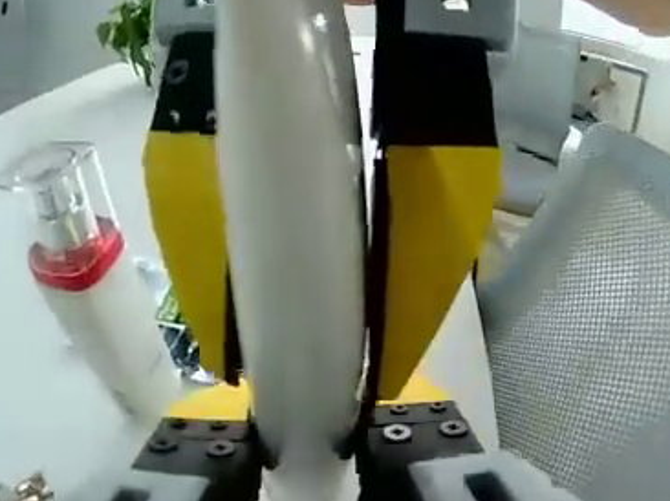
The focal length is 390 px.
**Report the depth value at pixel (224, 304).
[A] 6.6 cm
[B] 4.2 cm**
[A]

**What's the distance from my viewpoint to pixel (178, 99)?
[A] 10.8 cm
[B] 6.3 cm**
[B]

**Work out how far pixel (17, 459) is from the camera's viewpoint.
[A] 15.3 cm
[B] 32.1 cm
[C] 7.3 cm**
[A]

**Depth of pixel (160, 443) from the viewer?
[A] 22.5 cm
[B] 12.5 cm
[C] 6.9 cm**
[C]

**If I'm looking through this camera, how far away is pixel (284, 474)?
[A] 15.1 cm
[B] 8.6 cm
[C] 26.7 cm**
[B]

